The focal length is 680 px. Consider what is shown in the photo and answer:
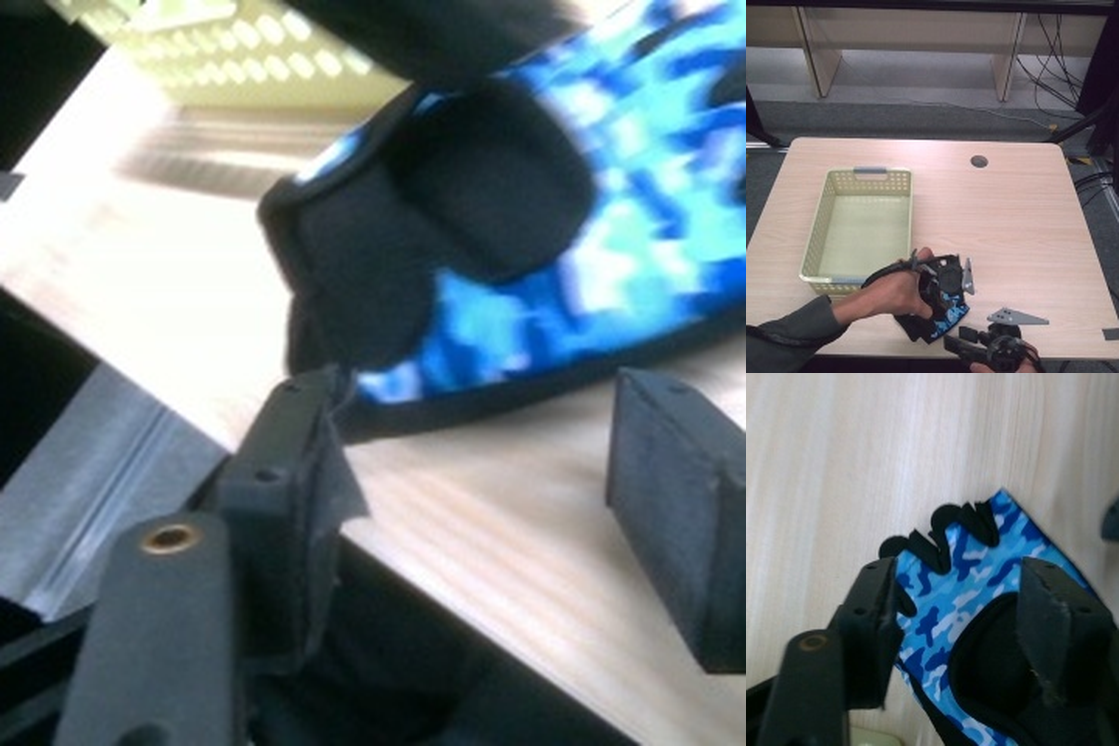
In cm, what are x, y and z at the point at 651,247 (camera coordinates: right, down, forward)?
(5.0, -2.3, 11.9)

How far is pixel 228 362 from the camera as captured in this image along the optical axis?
8.43 inches

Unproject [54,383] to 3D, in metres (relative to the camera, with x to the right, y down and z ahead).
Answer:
(-0.626, 0.021, 1.373)

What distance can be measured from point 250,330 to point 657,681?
0.153 meters

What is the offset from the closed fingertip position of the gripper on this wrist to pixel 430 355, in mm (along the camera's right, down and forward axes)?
(-5, -10, 14)

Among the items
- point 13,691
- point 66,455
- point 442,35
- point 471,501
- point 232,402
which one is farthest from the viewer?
point 66,455

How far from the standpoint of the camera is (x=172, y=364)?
23.3 centimetres

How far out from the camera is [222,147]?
0.963ft

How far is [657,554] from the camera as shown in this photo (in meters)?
0.083

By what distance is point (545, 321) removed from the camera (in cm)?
11.6

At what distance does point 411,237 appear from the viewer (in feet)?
0.420

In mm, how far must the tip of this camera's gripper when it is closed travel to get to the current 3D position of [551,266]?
28

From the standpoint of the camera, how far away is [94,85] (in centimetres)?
45.1

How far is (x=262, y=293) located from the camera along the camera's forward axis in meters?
0.222

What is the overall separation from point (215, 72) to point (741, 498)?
280 mm

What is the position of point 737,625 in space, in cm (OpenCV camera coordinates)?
(3.9, 2.7, 6.9)

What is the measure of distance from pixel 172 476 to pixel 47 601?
1.113 feet

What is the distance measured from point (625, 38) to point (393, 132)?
0.061 m

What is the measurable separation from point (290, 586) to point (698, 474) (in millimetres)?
45

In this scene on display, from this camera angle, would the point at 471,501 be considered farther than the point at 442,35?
Yes

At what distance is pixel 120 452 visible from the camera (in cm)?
146.9

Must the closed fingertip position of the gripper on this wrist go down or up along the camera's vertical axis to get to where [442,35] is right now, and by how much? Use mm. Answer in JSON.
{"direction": "up", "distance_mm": 52}

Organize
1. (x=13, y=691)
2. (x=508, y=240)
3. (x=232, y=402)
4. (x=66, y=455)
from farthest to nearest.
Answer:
(x=66, y=455) → (x=232, y=402) → (x=508, y=240) → (x=13, y=691)

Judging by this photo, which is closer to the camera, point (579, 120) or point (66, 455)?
point (579, 120)

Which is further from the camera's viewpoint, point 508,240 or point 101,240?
point 101,240

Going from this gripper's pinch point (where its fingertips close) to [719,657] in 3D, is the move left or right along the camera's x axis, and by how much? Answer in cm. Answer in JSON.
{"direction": "right", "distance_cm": 2.2}

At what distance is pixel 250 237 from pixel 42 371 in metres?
1.255
